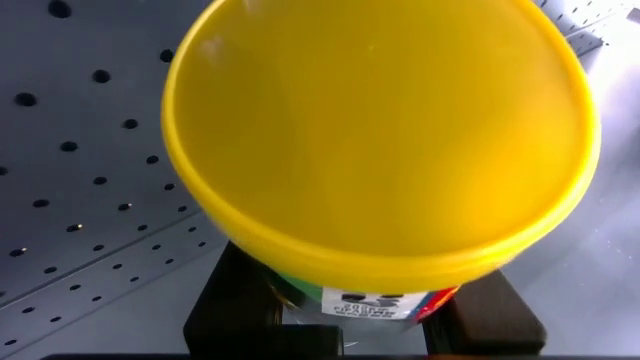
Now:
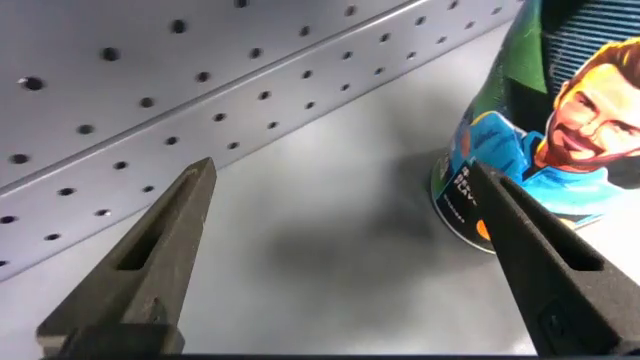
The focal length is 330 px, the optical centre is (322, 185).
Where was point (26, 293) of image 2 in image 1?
out of view
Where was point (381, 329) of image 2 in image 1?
out of view
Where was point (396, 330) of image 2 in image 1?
out of view
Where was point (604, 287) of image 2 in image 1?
on the gripper
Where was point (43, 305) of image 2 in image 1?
out of view
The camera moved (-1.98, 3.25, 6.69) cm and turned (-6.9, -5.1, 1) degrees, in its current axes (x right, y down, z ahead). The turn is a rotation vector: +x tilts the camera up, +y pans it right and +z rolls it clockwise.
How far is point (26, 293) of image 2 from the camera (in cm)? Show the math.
Match in image 1: out of view, so can't triangulate
Estimated depth: about 18.0 cm
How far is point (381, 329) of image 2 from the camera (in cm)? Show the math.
Match in image 1: out of view, so can't triangulate
Estimated depth: about 15.9 cm
